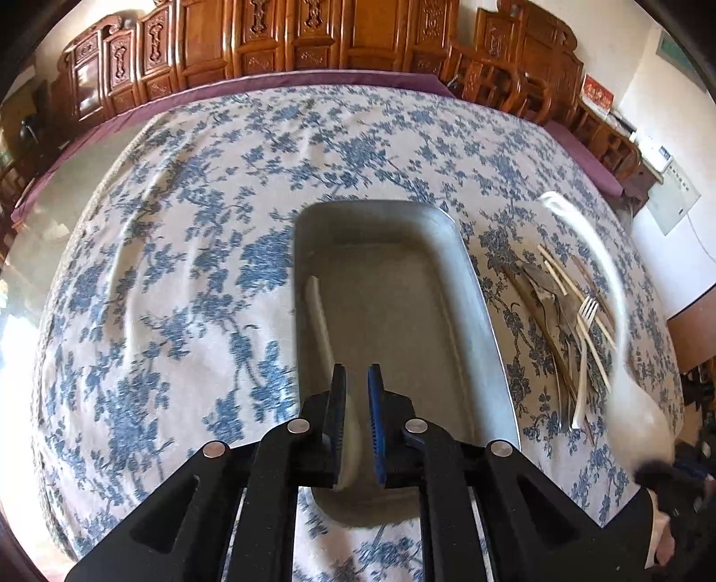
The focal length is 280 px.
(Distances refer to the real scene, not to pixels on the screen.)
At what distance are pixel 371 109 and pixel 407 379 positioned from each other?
17.37 inches

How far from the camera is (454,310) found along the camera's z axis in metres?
0.214

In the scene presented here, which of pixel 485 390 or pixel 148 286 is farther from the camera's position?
pixel 148 286

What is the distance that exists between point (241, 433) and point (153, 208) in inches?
10.89

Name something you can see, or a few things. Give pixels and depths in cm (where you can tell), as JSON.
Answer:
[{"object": "desk", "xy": [179, 269], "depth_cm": 21.8}, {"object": "metal tray", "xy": [488, 314]}, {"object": "fork", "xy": [584, 354], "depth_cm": 20.7}]

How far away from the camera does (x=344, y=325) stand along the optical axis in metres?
0.208

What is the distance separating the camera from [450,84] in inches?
31.18

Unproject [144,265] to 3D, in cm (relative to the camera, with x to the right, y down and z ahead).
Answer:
(-21.6, -3.9, 21.5)

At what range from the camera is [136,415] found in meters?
0.155

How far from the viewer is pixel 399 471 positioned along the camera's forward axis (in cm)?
6.5

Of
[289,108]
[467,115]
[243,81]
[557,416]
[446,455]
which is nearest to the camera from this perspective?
[446,455]

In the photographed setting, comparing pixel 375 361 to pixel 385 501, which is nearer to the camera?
pixel 385 501

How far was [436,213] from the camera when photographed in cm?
20.5

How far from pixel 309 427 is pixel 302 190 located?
0.255m

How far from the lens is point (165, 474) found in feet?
0.454

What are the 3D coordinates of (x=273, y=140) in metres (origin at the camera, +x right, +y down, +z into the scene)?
(-0.116, -0.226, 0.319)

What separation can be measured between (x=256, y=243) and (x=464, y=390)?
21.8 cm

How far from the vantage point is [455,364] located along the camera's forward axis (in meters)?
0.203
